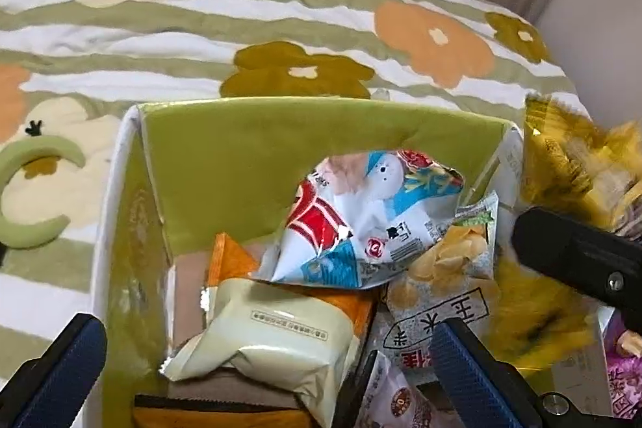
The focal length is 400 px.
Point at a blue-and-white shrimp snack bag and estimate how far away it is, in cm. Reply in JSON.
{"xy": [366, 215], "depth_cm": 21.5}
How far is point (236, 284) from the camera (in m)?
0.243
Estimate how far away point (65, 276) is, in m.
0.492
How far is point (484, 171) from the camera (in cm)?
28.2
